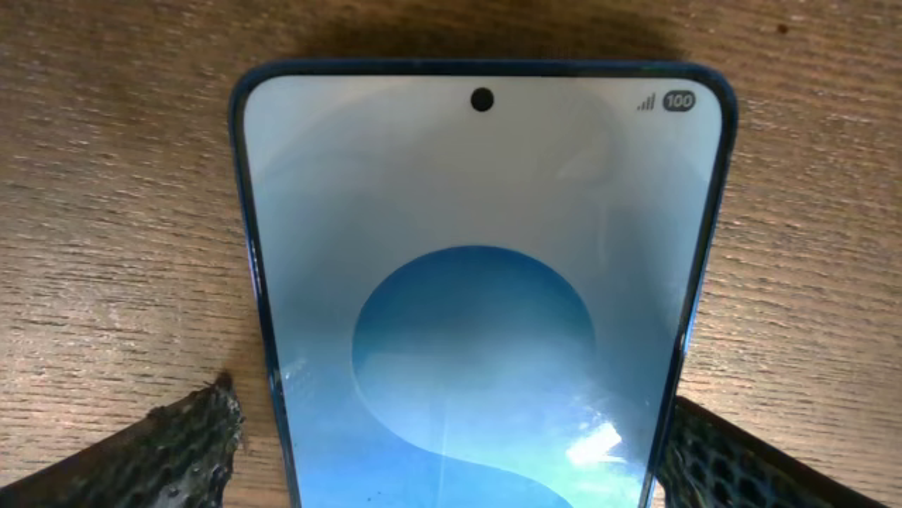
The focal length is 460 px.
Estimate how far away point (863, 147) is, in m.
0.079
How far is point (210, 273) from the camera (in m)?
0.086
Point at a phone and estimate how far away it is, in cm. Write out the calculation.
Pixel: (481, 196)
Edge pixels: (255, 284), (699, 284)
Apparent size = 699 - 255 = 444 px
Actual size: about 7.5 cm
Depth = focal length * actual size / apparent size = 460 * 7.5 / 444 = 7.8 cm
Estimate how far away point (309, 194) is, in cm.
7.2
